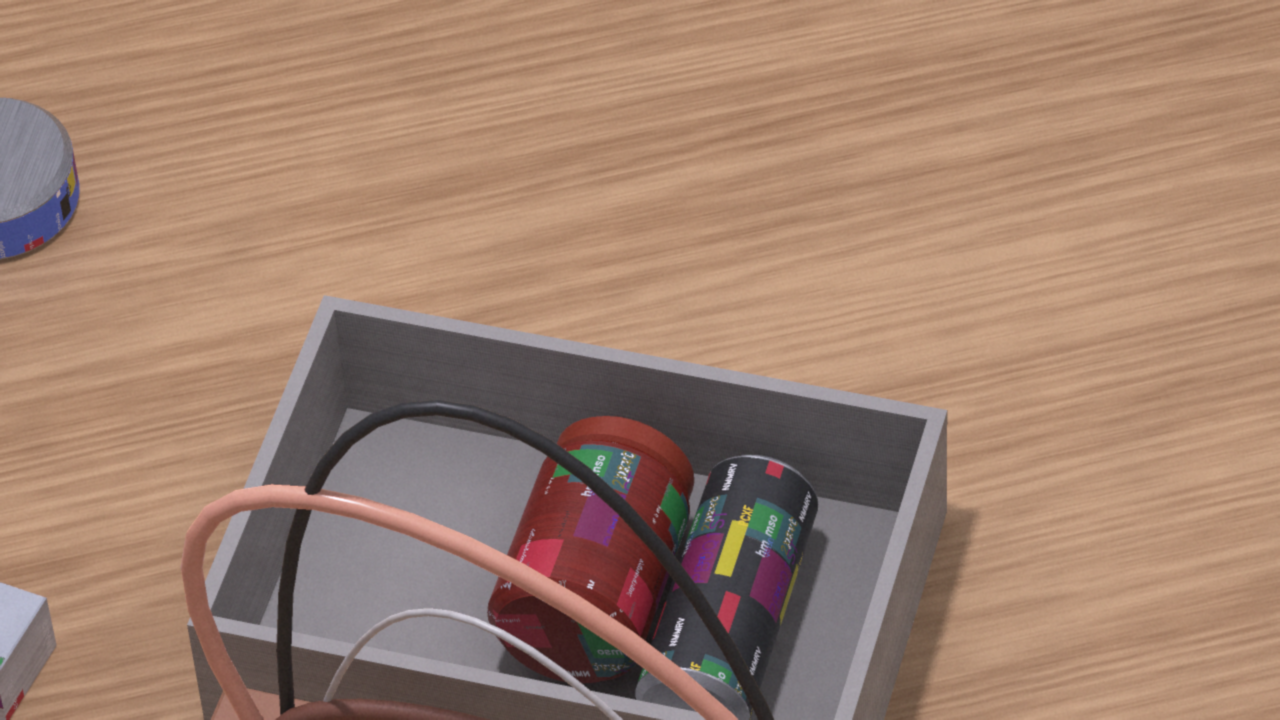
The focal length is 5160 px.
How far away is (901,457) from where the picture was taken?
93.77 inches

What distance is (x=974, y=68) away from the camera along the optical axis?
260.0 centimetres

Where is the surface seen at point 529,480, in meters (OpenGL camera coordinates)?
(-0.052, -0.057, -2.435)

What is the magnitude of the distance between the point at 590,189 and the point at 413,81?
0.389 feet

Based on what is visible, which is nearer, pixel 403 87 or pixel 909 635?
pixel 909 635

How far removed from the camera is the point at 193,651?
7.583ft

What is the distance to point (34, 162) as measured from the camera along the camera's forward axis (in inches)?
99.88

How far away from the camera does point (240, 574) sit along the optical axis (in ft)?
7.673

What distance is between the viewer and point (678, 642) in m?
2.305

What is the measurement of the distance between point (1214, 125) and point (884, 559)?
37.8 cm

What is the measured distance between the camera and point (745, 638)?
2.311 m

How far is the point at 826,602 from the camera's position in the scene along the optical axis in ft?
7.810

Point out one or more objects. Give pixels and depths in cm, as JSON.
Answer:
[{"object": "jar", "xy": [595, 545], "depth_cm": 231.5}]

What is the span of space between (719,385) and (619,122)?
0.250 meters

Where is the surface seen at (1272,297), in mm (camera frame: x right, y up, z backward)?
(306, 30, -2493)

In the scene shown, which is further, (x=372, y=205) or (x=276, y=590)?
(x=372, y=205)

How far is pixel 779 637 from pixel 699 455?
0.105 meters

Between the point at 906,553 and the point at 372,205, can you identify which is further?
the point at 372,205
